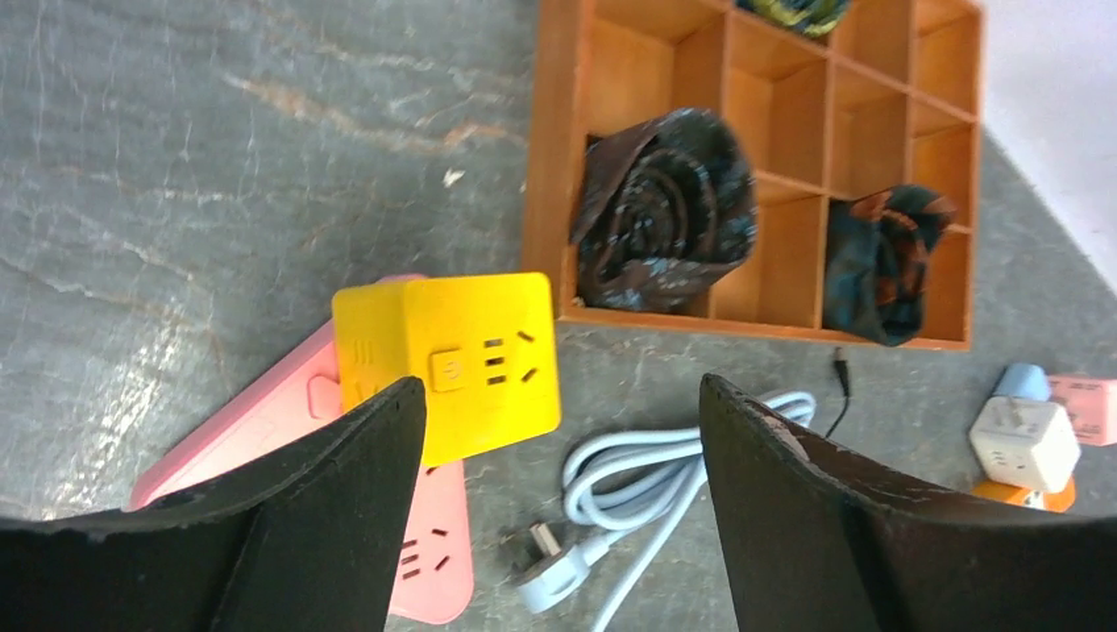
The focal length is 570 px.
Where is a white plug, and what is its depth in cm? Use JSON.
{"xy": [1021, 433], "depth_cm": 47.1}
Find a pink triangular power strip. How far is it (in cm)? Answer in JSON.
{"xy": [289, 404], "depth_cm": 20.5}
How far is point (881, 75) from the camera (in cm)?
36.4
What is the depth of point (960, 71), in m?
0.426
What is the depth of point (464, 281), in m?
0.185
